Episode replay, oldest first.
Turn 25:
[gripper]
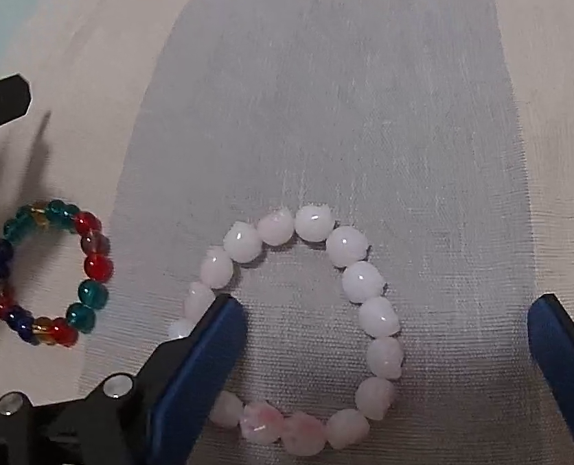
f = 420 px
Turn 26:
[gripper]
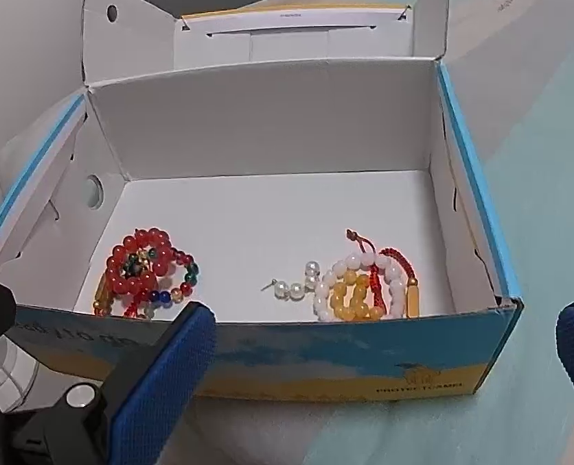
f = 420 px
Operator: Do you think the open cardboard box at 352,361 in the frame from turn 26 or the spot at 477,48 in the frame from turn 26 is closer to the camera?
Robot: The open cardboard box at 352,361 in the frame from turn 26
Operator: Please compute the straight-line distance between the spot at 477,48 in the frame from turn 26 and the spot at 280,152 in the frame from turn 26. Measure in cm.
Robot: 46.2 cm
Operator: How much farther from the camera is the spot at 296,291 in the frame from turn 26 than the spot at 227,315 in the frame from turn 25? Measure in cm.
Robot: 21.4 cm
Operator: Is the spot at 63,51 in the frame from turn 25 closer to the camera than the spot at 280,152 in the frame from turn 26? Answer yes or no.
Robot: Yes
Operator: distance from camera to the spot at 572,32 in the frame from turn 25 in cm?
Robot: 13.6 cm
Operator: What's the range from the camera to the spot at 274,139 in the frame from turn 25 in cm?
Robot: 14.5 cm
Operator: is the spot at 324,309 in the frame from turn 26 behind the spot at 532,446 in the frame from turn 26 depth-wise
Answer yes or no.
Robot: Yes
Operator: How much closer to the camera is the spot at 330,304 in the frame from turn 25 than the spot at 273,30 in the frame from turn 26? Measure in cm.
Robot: 41.9 cm
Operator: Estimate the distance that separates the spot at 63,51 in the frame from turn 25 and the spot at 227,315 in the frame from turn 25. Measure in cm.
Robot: 19.0 cm
